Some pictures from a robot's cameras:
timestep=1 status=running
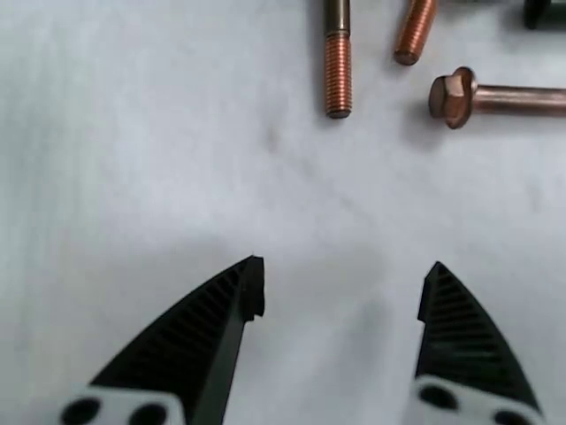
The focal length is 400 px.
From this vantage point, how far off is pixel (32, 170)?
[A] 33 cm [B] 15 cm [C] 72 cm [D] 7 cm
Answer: [B] 15 cm
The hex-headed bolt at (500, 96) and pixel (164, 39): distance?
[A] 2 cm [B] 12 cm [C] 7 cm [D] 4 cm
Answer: [B] 12 cm
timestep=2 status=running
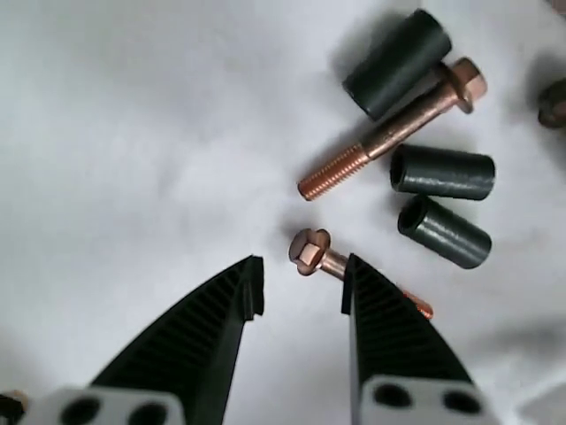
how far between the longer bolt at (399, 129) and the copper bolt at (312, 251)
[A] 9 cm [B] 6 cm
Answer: [B] 6 cm
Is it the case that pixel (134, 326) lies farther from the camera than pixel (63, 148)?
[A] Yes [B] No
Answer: [A] Yes
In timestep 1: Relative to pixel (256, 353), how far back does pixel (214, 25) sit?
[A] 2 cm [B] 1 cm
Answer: [A] 2 cm
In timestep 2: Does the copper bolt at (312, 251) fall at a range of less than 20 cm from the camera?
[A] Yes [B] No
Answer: [A] Yes
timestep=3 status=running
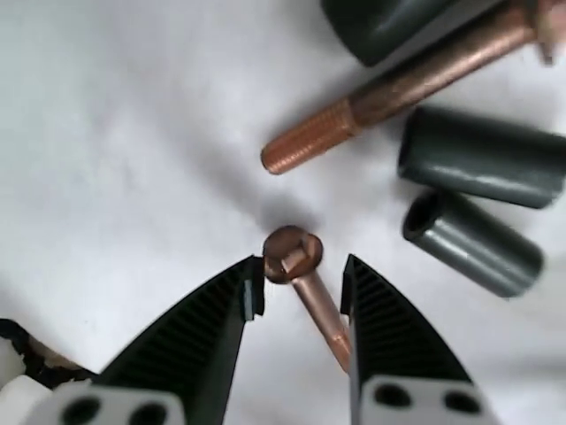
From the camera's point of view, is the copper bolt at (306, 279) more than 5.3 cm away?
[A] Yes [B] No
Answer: [A] Yes
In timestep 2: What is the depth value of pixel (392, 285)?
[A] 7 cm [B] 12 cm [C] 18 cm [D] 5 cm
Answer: [B] 12 cm
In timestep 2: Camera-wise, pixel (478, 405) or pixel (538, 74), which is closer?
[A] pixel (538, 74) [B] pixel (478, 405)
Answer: [B] pixel (478, 405)
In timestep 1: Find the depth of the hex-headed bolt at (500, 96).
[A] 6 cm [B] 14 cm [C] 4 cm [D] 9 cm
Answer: [B] 14 cm
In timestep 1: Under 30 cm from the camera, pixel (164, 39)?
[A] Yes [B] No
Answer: [A] Yes
